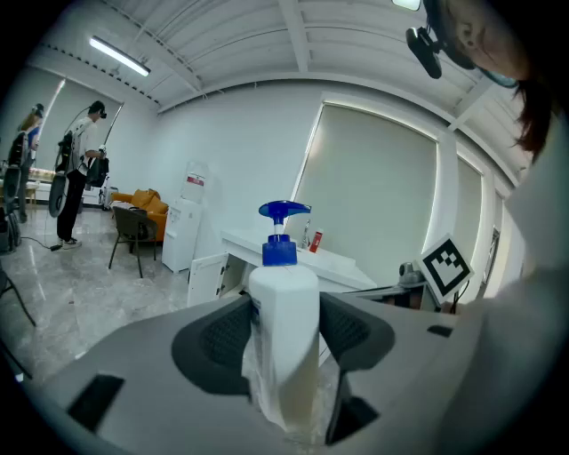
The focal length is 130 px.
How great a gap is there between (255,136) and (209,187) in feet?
2.801

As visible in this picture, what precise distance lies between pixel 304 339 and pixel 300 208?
3.70 inches

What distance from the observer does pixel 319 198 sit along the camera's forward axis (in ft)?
4.603

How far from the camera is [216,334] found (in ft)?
0.157

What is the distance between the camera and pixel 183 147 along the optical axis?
1656 millimetres

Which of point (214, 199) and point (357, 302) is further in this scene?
point (214, 199)

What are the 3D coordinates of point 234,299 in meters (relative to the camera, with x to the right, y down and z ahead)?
(-0.032, 0.046, 0.077)

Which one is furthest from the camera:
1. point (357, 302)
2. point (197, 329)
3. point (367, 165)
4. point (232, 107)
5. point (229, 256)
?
point (232, 107)

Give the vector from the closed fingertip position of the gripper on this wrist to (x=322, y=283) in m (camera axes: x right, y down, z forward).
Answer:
(0.201, 0.258, 0.590)

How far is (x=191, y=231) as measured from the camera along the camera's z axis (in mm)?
1411

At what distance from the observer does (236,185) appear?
145.7 centimetres

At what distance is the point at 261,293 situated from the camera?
78mm

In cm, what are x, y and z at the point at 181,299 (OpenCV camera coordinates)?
(-98.8, 68.2, 101.4)

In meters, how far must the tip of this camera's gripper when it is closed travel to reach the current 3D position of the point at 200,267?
0.756

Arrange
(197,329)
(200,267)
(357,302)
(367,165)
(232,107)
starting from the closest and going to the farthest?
(197,329), (357,302), (200,267), (367,165), (232,107)

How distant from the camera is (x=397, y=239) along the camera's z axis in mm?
1225

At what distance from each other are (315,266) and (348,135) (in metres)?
1.615

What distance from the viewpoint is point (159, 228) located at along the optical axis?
58.99 inches

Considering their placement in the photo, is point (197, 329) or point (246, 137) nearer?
point (197, 329)

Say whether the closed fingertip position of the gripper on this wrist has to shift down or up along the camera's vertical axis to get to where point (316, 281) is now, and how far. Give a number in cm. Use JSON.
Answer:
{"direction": "up", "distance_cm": 1.9}

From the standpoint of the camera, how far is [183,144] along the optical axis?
1662 millimetres

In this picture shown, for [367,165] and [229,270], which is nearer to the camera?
[229,270]

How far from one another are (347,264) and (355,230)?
15.80 inches

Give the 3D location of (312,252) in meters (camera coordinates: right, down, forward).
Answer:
(0.248, 0.221, 1.173)

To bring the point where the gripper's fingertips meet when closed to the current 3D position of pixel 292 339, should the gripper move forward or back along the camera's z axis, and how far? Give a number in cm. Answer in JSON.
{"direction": "back", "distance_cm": 4.3}

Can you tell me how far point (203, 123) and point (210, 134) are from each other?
0.366m

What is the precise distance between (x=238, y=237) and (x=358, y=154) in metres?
1.567
